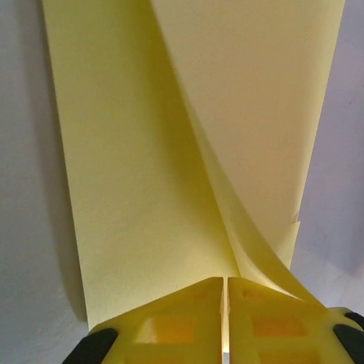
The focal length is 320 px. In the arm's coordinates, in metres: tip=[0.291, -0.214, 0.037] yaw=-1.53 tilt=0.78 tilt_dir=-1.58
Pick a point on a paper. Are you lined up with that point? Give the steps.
Paper: at (163, 159)
Where the gripper would land if lowered vertically: (187, 264)
Error right in the picture ~ -0.004 m
Error up in the picture ~ 0.039 m
Picture right, in the arm's axes = (cos(yaw), sin(yaw)) = (cos(-1.53), sin(-1.53)) = (0.041, -0.999)
Picture up, in the arm's axes = (-sin(yaw), cos(yaw)) = (0.999, 0.041)
Move = error right * picture right + error up * picture up = -0.004 * (0.041, -0.999) + 0.039 * (0.999, 0.041) = (0.039, 0.006) m
Goal = tip + move = (0.291, -0.214) + (0.039, 0.006) = (0.330, -0.208) m
Distance to move = sqrt(0.039**2 + 0.006**2) = 0.039 m
Lined up (within 0.02 m)? 0.039 >= 0.02, so no
